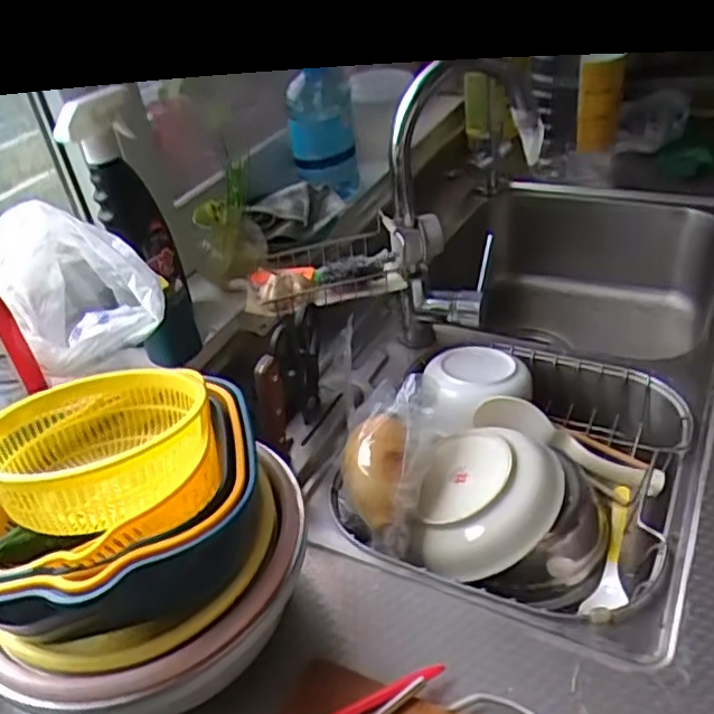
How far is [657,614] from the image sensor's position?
1.809 ft

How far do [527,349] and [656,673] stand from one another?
1.389ft

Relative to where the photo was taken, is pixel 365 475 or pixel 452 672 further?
pixel 365 475

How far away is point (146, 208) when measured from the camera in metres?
0.76

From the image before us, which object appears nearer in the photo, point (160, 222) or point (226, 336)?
point (160, 222)

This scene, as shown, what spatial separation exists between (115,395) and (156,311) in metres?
0.10

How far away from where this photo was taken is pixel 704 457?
677mm

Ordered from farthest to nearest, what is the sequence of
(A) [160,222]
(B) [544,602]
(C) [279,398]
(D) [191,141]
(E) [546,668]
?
1. (D) [191,141]
2. (A) [160,222]
3. (C) [279,398]
4. (B) [544,602]
5. (E) [546,668]

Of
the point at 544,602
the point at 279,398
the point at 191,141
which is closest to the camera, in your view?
the point at 544,602

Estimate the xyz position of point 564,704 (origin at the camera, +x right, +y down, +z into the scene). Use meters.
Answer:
(0.149, 0.249, 0.494)

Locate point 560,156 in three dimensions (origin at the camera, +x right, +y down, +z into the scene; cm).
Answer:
(38.1, -37.7, 129.4)

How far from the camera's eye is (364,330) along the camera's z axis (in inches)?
44.66

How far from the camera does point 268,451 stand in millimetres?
587

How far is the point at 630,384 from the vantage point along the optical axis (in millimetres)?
800

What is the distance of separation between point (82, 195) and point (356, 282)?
0.33m

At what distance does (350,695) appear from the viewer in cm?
49.9

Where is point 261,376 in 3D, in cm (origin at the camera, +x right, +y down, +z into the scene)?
(-9.1, 1.9, 65.5)

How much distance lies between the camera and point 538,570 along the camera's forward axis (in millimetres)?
632

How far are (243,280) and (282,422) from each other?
0.22 metres

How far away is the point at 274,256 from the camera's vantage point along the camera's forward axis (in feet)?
2.83

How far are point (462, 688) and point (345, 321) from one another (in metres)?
0.41

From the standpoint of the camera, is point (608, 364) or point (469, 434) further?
point (608, 364)

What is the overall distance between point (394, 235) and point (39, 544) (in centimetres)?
50.8
